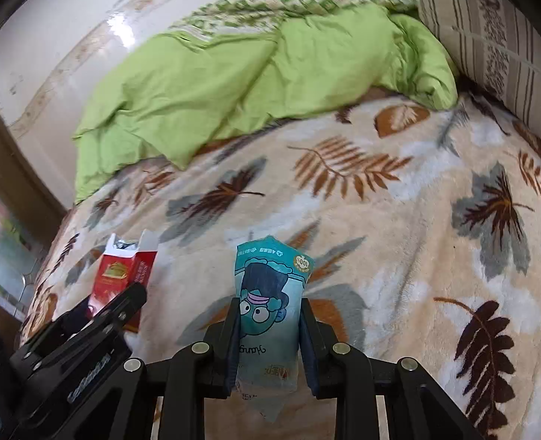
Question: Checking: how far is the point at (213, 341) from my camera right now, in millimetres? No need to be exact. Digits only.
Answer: 80

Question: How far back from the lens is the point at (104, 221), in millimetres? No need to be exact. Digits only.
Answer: 387

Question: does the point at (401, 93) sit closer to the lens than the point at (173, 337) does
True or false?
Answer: False

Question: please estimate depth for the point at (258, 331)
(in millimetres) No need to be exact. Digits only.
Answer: 95

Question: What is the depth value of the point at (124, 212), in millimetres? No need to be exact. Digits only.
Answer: 381

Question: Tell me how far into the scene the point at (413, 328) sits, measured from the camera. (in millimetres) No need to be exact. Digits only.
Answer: 121

